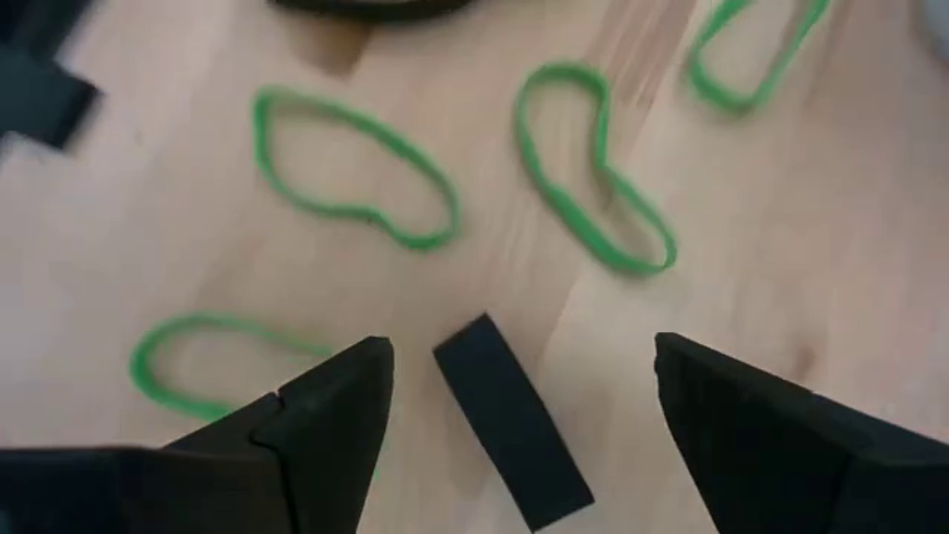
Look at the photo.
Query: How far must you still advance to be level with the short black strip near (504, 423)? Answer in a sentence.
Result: Depth-wise, along the approach, the short black strip near (504, 423) lies in front of the fingers by 0.02 metres.
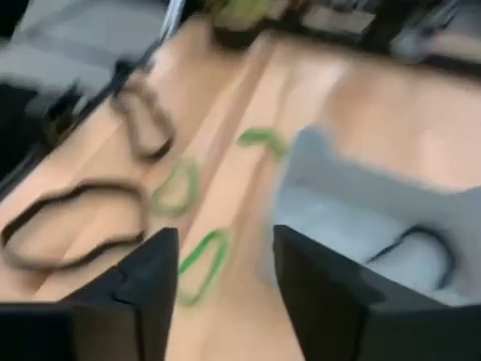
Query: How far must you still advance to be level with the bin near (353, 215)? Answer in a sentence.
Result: Depth-wise, along the approach, the bin near (353, 215) lies in front of the fingers by 0.20 metres.
